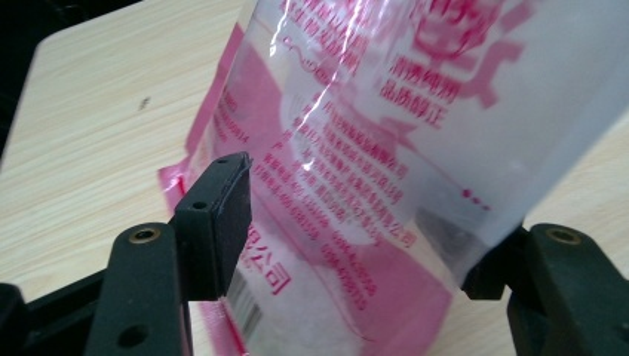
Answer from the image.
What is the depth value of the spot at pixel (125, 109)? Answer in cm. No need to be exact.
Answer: roughly 25 cm
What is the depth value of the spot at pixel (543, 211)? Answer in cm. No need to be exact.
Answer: roughly 15 cm
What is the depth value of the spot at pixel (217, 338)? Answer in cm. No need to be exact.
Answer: roughly 13 cm
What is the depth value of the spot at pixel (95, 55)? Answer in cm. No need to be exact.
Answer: roughly 31 cm
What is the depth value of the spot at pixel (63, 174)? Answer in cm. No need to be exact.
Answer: roughly 22 cm
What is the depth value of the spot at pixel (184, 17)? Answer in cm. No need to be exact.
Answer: roughly 33 cm
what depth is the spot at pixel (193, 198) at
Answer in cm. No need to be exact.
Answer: roughly 8 cm
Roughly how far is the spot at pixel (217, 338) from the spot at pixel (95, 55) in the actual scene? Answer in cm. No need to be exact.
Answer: roughly 31 cm
